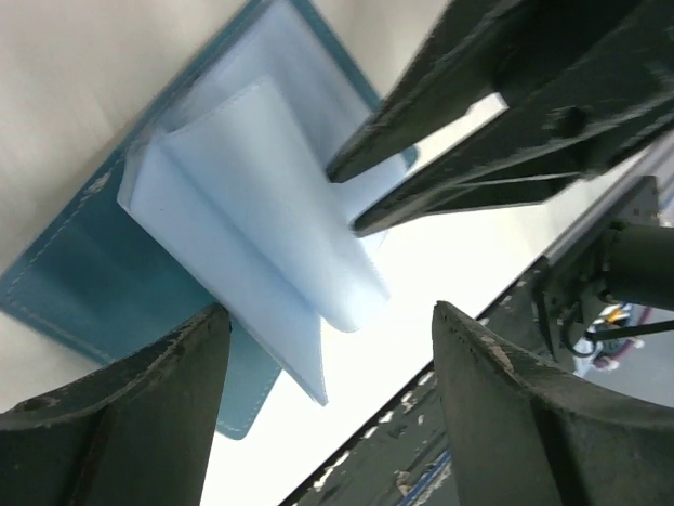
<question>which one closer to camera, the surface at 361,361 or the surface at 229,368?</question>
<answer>The surface at 229,368, it seems.</answer>
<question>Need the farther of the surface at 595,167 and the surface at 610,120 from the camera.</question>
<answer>Looks like the surface at 595,167.</answer>
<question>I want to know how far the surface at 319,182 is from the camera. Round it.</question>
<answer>Maybe 16 cm.</answer>
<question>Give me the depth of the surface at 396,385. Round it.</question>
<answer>The surface at 396,385 sits about 26 cm away.</answer>
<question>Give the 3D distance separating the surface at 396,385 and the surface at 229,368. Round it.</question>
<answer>The distance is about 10 cm.</answer>
